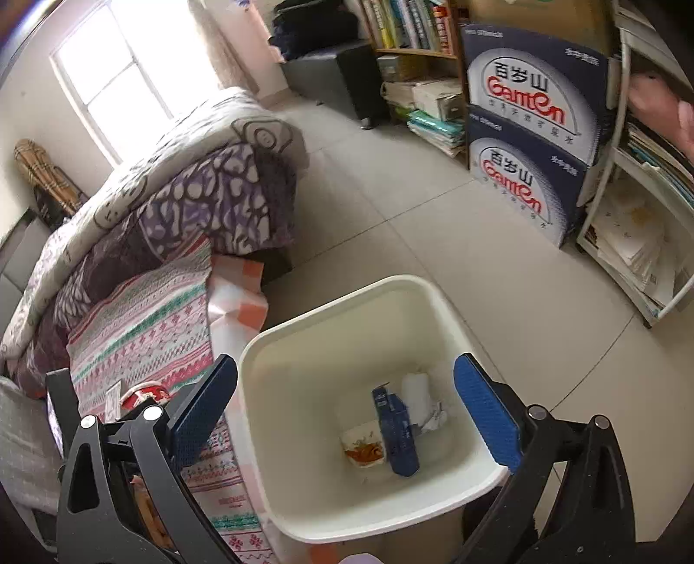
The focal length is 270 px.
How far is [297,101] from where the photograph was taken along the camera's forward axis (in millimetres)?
1704

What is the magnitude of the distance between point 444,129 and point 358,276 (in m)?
0.513

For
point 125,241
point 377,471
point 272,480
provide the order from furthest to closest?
point 125,241
point 377,471
point 272,480

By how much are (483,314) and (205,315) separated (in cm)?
50.0

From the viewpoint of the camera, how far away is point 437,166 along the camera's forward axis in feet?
2.576

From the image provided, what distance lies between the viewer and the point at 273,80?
5.899ft

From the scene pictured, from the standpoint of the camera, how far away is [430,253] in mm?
612

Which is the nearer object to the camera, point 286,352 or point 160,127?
point 286,352

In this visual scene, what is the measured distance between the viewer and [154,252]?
0.458 metres

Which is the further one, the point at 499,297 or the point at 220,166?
the point at 499,297

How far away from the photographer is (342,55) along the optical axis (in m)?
0.746

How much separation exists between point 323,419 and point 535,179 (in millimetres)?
667

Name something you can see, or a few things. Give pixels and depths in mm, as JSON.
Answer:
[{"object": "bin", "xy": [338, 313], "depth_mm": 282}]

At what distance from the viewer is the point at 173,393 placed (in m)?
0.268

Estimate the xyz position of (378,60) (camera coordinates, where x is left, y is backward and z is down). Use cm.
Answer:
(-12.0, -75.6, -85.3)

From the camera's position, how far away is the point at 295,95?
1.863 meters

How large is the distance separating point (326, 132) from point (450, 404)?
1260 mm

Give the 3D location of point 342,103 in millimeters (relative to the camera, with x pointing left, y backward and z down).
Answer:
(25, -1055, -846)
